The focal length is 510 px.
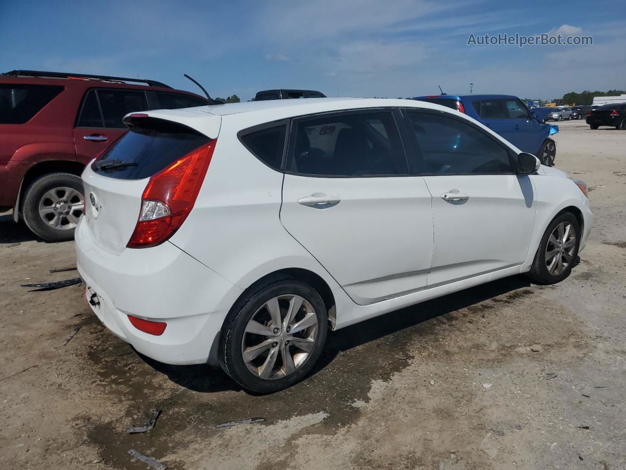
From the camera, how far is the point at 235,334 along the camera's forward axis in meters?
2.78

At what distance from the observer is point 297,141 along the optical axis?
9.98 ft

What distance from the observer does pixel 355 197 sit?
313cm

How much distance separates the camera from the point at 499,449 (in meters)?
2.55

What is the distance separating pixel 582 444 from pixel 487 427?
454 mm

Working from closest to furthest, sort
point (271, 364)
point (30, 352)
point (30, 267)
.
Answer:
point (271, 364)
point (30, 352)
point (30, 267)

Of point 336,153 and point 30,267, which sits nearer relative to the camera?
point 336,153

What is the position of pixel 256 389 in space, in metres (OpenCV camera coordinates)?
(-0.33, 0.91, 2.98)

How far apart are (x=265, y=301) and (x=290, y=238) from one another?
0.38 m

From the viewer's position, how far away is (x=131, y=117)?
3236 millimetres

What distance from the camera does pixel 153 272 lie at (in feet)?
8.50

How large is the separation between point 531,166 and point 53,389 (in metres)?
3.81

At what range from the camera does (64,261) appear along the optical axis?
5547 mm

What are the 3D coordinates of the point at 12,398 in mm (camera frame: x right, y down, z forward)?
(-1767, 961, 2994)

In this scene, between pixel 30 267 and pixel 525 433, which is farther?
pixel 30 267

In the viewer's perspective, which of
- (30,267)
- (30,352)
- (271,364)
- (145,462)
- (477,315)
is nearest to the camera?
(145,462)

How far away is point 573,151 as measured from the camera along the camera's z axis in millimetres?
17438

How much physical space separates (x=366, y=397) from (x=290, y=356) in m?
0.51

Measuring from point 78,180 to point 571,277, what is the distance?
18.7 feet

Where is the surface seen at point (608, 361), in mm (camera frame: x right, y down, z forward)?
(1967, 843, 3389)

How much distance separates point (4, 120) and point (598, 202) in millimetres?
8981

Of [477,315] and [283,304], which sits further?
[477,315]

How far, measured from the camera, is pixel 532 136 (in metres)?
12.4
